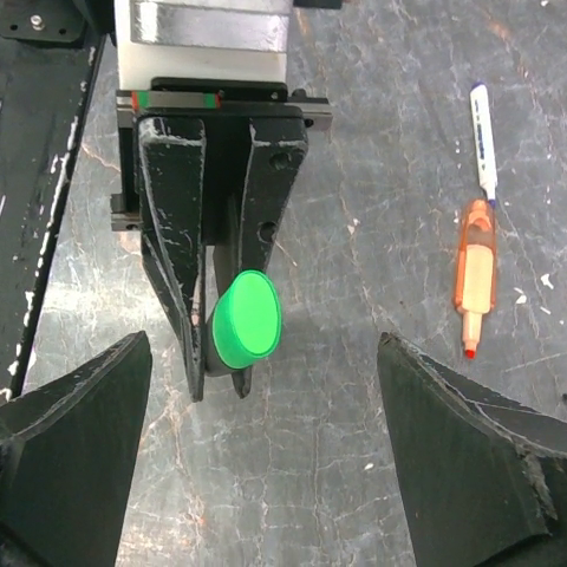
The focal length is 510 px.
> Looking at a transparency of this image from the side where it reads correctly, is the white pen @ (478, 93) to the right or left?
right
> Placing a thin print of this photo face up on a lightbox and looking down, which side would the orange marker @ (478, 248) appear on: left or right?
right
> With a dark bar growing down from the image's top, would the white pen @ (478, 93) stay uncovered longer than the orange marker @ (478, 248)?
no
